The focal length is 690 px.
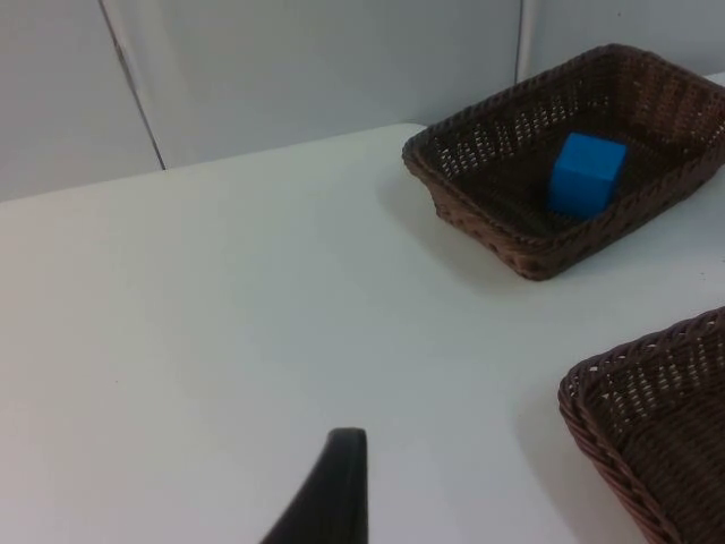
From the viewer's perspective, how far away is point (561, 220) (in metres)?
0.63

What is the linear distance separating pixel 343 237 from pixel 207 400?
20.6 centimetres

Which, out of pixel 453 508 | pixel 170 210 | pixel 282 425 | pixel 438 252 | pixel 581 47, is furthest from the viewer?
pixel 581 47

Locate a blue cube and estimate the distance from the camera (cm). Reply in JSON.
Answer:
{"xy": [587, 173], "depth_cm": 58.3}

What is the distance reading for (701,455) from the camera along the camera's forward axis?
46.4cm

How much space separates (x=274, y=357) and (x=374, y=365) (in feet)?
0.27

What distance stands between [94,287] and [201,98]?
21.6 centimetres

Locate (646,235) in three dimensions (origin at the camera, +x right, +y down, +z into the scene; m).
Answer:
(0.249, -0.045, 0.625)

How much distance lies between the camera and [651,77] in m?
0.69

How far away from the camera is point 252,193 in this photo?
71.6cm

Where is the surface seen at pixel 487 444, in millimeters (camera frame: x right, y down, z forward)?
(86, 113, 494)

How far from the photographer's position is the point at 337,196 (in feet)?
2.30

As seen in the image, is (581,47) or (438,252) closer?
(438,252)

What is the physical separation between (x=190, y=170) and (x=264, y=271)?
0.615 ft

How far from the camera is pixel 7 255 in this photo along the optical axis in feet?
2.23

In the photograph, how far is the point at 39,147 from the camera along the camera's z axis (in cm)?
70.0

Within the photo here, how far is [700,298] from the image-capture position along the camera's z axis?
0.57 meters

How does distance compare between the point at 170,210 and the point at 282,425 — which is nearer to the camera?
the point at 282,425
